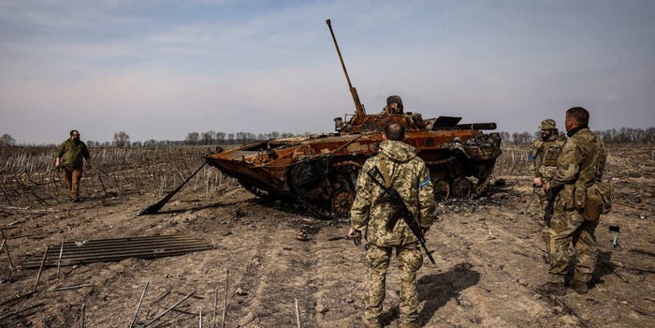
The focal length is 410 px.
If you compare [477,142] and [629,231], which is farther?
[477,142]

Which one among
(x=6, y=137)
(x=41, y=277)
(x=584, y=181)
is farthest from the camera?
(x=6, y=137)

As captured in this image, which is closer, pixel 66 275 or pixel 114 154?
pixel 66 275

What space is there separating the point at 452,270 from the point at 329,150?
3890mm

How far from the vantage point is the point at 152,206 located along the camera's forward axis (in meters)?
8.86

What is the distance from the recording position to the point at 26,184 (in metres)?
14.1

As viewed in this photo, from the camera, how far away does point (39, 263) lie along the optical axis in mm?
5527

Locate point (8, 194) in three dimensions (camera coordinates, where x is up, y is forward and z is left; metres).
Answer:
(-0.84, 11.20, 8.77)

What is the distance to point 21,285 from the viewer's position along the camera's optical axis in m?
4.82

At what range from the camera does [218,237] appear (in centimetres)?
703

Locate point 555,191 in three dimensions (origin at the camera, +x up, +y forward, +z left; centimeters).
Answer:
(-31, 451, -253)

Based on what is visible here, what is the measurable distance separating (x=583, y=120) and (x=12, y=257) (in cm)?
762

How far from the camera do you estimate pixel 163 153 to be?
112ft

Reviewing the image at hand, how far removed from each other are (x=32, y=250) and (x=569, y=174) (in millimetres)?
7384

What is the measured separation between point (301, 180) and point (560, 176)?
4.81 metres

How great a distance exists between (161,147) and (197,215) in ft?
140

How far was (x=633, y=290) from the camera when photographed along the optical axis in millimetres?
4578

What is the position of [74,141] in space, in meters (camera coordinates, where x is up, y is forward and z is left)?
(0.57, 10.57, 6.57)

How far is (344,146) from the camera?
8570mm

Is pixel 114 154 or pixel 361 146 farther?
pixel 114 154

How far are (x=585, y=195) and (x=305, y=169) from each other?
4942 millimetres

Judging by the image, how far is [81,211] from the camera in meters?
9.35

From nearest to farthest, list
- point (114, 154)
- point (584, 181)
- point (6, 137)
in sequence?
point (584, 181)
point (114, 154)
point (6, 137)
